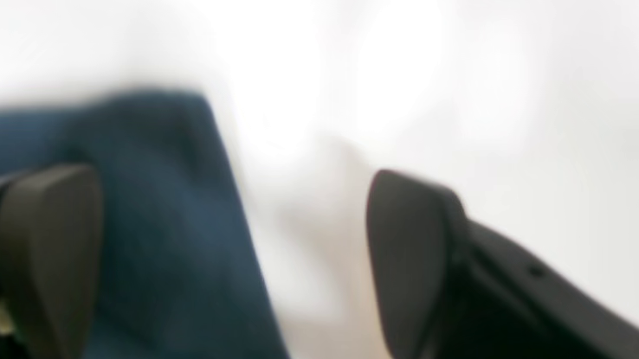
(1) Compared with the surface at [137, 74], is the surface at [424, 265] farther from the camera? Yes or no?
Solution: no
(2) For this image, determine the depth of the surface at [67, 8]. Reply in plain English.
Solution: The camera is 15.8 centimetres from the surface at [67, 8].
(3) How far would I have to move to get from the surface at [424, 265] to the surface at [318, 33] in a straight line? Reply in plain English.
Solution: Somewhere around 9.5 centimetres.
